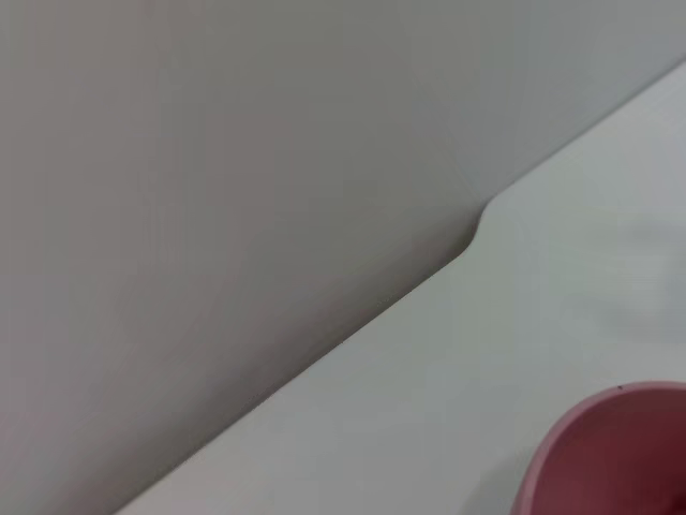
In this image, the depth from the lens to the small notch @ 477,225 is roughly 48.0 centimeters.
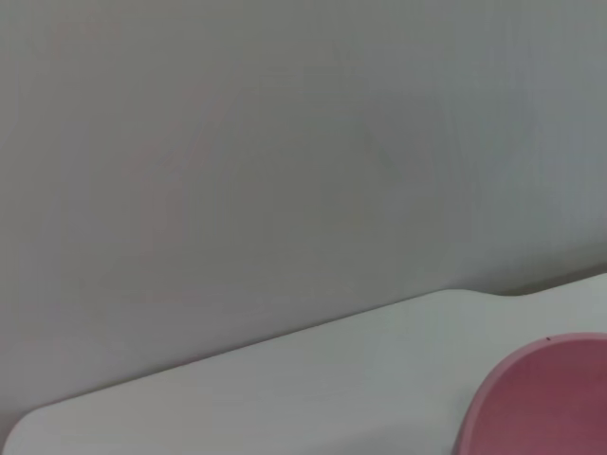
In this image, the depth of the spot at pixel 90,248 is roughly 37.6 centimeters.
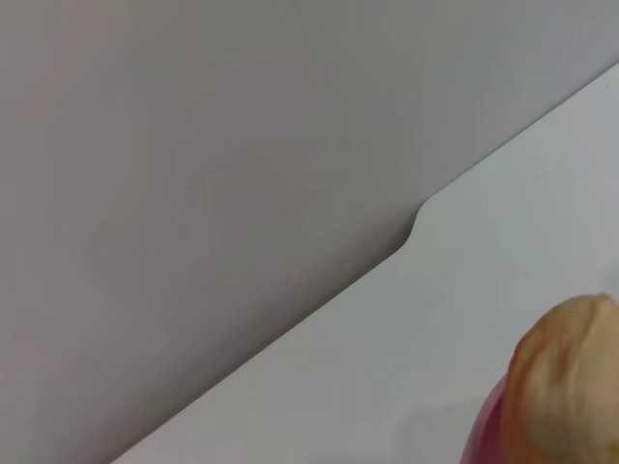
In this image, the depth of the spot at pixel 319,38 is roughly 34.0 centimeters.
